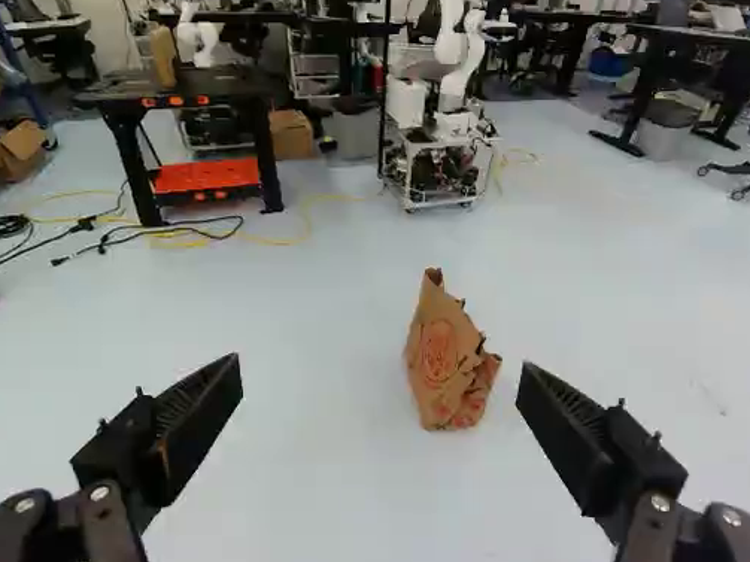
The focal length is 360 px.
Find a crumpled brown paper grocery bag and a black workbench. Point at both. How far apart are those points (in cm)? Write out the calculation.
Crumpled brown paper grocery bag: at (451, 357), depth ≈ 101.0 cm
Black workbench: at (185, 96), depth ≈ 149.5 cm
Offset in the image plane ≈ 142.3 cm
Depth offset = 149.5 − 101.0 = 48.5 cm
Straight-line distance = √(offset in the image plane² + depth offset²) = √(142.3² + 48.5²) = 150.3 cm
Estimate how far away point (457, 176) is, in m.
2.01
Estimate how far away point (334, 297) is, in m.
1.52
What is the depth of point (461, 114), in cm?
172.5
